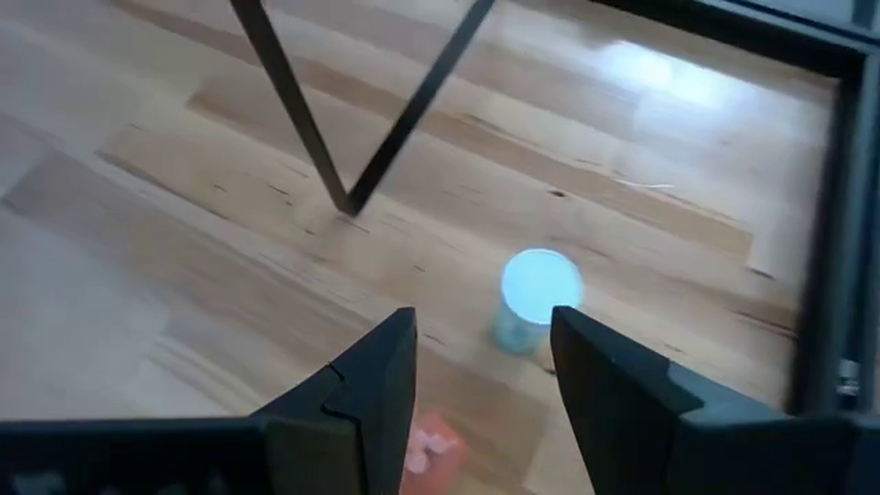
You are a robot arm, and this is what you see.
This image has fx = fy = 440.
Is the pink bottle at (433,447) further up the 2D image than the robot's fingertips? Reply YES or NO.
NO.
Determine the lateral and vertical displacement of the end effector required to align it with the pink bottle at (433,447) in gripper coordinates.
Left 0.017m, down 0.084m.
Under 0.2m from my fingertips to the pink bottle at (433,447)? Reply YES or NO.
YES.
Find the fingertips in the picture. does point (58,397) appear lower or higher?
Lower.
